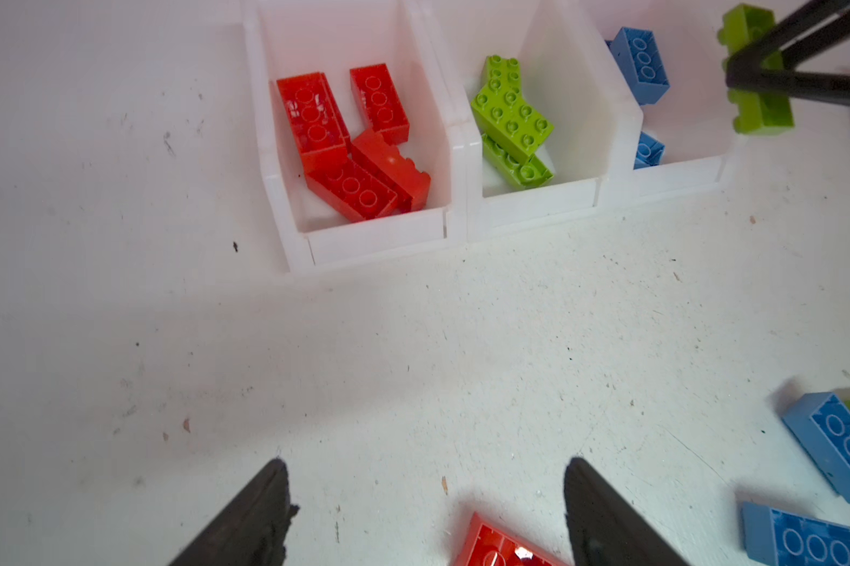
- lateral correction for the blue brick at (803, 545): Right.
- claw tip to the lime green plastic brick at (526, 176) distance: 10.4 inches.
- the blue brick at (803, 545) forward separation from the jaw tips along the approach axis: 2.7 inches.
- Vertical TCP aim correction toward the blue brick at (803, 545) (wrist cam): Down.
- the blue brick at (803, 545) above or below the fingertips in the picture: Below.
